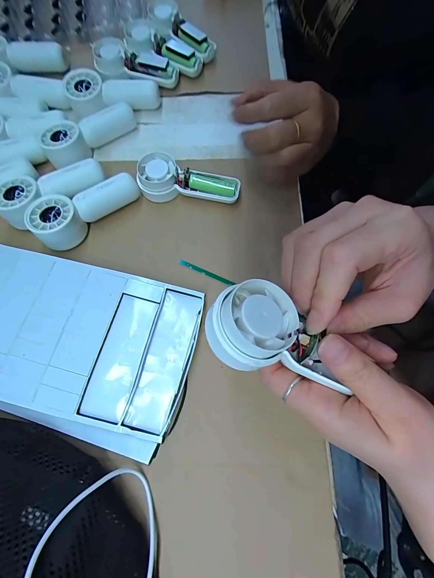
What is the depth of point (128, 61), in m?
0.344
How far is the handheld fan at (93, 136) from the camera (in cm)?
32.8
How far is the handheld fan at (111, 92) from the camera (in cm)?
34.3
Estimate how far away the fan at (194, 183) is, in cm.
30.0
